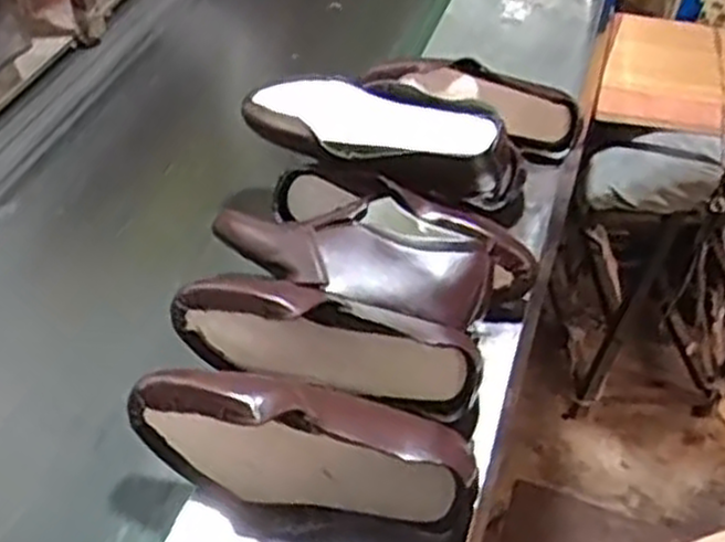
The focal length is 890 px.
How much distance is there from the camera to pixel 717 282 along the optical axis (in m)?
1.602

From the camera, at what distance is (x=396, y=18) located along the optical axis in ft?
5.156

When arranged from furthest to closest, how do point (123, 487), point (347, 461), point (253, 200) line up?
point (253, 200), point (123, 487), point (347, 461)

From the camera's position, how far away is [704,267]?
164.2cm

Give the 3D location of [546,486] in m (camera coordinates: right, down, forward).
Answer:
(0.348, 0.407, 1.681)

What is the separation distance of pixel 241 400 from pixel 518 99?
1.835 feet

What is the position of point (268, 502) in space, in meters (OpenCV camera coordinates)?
(-0.079, 0.195, 0.742)

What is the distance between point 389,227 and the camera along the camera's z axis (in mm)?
883

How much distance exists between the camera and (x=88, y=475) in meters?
0.811

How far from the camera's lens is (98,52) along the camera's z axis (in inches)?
51.99

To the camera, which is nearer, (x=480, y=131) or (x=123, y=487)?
(x=123, y=487)

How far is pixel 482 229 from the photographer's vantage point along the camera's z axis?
0.924 metres

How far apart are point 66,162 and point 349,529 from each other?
0.657 m

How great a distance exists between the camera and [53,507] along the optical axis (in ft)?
2.582

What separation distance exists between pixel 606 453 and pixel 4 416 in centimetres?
117.2

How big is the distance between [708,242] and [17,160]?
1193mm

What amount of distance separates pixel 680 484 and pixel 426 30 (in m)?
0.950

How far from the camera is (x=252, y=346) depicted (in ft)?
2.699

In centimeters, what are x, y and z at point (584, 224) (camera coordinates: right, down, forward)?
(40.9, -8.6, 164.1)

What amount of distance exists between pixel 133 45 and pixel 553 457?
1.068 m

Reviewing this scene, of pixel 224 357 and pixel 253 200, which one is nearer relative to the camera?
pixel 224 357

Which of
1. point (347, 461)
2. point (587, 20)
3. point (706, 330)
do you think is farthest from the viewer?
point (706, 330)

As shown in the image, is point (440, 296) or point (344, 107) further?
point (344, 107)
